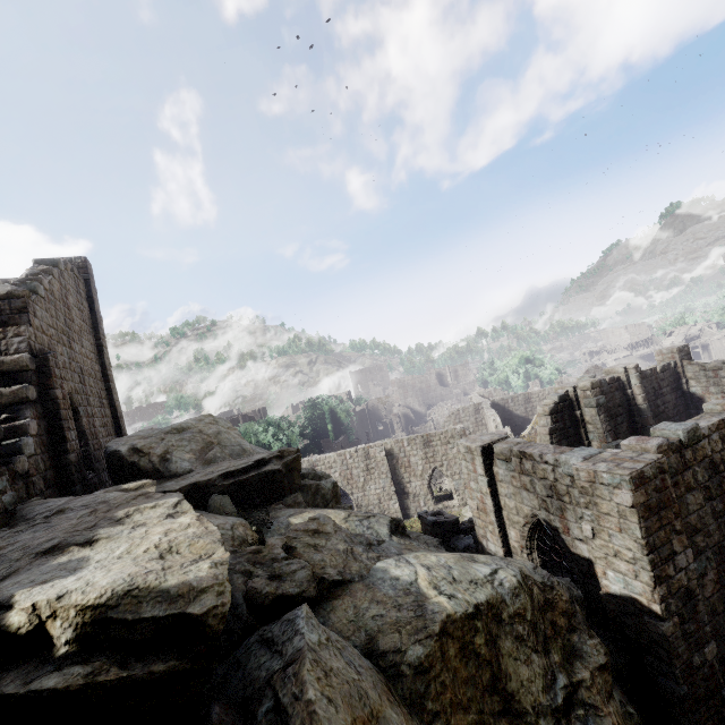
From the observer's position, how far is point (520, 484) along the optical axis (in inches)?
423

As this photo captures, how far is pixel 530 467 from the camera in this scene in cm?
1022

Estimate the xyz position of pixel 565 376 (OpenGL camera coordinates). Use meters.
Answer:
(22.61, -1.57, -40.31)

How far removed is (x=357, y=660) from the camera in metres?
4.39

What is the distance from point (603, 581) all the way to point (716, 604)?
8.58 ft

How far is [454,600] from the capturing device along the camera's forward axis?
5.45 metres

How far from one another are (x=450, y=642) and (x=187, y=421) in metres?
13.7

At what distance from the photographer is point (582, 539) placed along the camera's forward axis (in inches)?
357

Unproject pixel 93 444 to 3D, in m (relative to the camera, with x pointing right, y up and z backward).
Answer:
(-11.07, -3.38, -14.92)

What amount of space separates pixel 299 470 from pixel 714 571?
1286cm

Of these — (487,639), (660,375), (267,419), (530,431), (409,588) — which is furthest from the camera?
(267,419)

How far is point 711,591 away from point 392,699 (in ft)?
29.1

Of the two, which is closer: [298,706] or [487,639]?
[298,706]

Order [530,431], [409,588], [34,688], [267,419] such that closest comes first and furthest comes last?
1. [34,688]
2. [409,588]
3. [530,431]
4. [267,419]

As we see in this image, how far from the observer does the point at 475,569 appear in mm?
6336

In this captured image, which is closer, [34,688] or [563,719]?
[34,688]

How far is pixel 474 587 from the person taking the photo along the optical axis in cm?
586

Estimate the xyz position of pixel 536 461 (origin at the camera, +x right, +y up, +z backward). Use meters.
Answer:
(4.79, -2.73, -9.98)

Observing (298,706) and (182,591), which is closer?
(298,706)

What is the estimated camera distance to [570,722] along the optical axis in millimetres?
5273

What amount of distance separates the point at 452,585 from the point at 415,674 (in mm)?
1501

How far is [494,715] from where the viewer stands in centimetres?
490

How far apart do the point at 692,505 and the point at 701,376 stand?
62.9 feet
